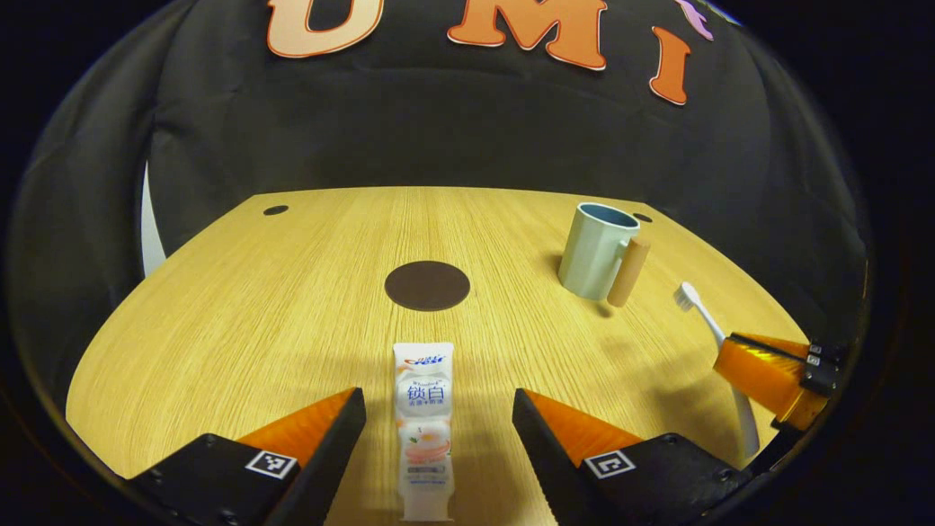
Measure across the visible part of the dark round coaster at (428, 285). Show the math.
Real size ≈ 10.3 cm
Opposite edges: (384, 286), (470, 286)
Apparent size = 470 − 384 = 86 px
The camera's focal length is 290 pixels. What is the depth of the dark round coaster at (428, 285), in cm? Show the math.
Distance = focal length × real size ÷ apparent size = 290 × 10.3 ÷ 86 = 34.7 cm
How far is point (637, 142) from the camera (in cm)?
57.6
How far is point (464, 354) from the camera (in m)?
0.250
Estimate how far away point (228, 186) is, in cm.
59.2
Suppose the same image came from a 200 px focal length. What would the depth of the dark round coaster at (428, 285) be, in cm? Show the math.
Distance = focal length × real size ÷ apparent size = 200 × 10.3 ÷ 86 = 24.0 cm
